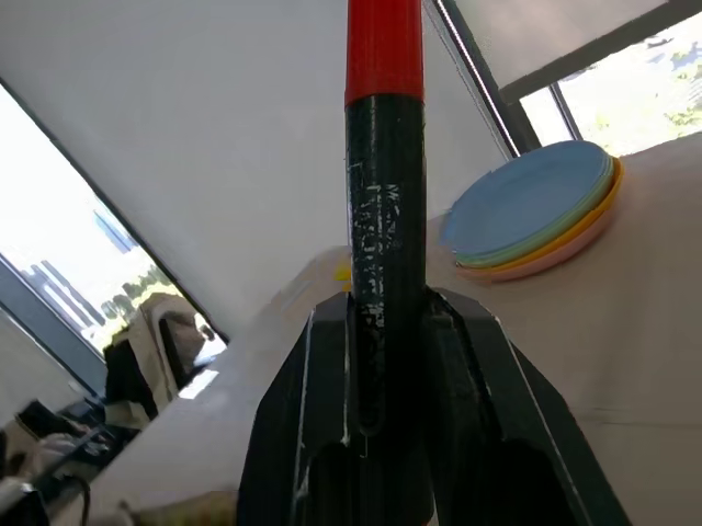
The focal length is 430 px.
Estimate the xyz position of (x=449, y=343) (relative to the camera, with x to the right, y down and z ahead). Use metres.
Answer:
(0.017, 0.013, 0.072)

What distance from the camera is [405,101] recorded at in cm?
8.5

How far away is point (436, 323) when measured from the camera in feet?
0.255

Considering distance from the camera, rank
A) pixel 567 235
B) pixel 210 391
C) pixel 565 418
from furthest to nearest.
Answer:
pixel 210 391 > pixel 567 235 > pixel 565 418

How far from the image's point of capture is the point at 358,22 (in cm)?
8.9

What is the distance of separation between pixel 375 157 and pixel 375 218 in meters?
0.012

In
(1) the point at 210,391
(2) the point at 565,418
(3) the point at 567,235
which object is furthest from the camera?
(1) the point at 210,391

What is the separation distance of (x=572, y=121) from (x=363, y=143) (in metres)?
0.904

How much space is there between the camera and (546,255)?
0.409 metres

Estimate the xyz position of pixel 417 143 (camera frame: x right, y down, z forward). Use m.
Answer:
(0.014, -0.024, 0.086)

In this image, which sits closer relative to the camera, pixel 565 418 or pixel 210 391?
pixel 565 418

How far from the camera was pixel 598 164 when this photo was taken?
42.9cm

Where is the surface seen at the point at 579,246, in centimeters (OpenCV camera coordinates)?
(21.9, -1.6, 40.3)

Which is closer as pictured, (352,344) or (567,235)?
(352,344)

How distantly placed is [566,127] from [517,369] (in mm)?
918

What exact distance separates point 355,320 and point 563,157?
0.497 meters

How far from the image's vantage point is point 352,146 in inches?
3.48

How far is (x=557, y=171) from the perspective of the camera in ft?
1.592

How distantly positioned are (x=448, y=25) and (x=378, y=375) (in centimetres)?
88.2

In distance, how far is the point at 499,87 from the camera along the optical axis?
831mm

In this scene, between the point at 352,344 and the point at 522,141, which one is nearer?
the point at 352,344

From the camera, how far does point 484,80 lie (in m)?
0.835
